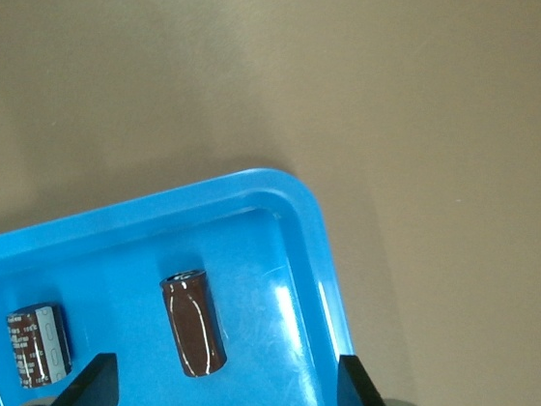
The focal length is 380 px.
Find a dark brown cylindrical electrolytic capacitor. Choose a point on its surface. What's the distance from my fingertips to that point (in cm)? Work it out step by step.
Where the fingertips would meet: pixel (227, 375), depth ~ 16.4 cm
Dark brown cylindrical electrolytic capacitor: pixel (186, 295), depth ~ 22.5 cm
Ahead = object depth - fingertip depth = 22.5 - 16.4 = 6.1 cm
Right of the fingertips ~ -2.8 cm
Down from the fingertips ~ -2.5 cm
Straight-line distance = sqrt(ahead**2 + right**2 + down**2) = sqrt(6.1**2 + (-2.8)**2 + (-2.5)**2) = 7.2 cm
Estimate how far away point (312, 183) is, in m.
0.25
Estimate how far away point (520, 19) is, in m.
0.24
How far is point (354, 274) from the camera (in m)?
0.26
